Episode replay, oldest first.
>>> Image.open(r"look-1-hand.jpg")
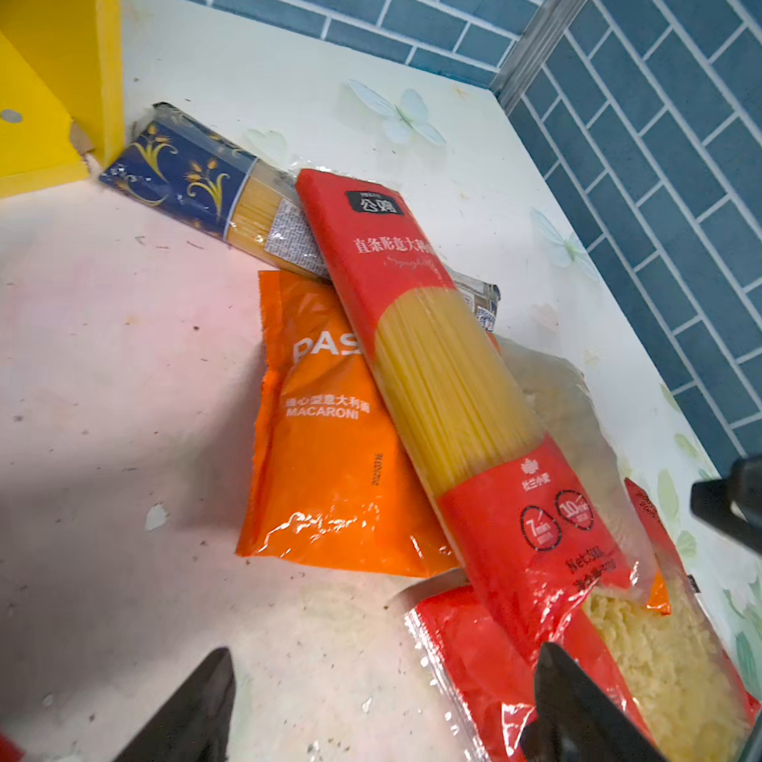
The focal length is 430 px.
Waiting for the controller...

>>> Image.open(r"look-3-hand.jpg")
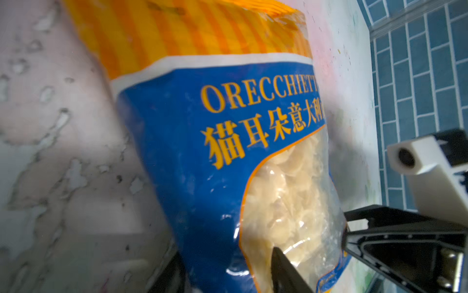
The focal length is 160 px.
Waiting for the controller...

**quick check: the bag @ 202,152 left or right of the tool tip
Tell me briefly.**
The bag @ 202,152? left.

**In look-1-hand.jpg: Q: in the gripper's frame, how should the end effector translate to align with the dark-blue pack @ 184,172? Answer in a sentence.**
The offset is 4.6 inches to the left and 3.8 inches up.

